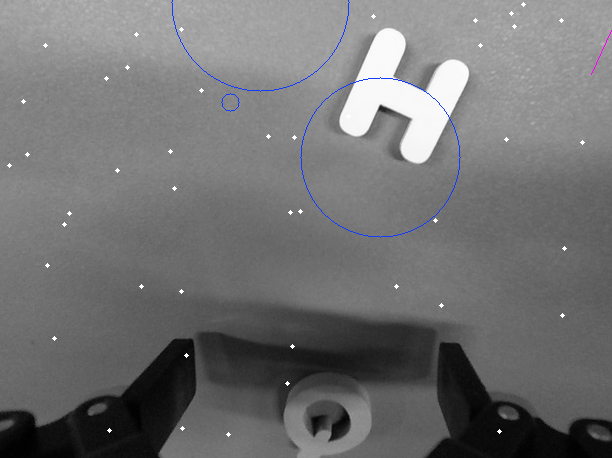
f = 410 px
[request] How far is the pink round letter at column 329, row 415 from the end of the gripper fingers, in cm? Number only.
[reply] 2.0
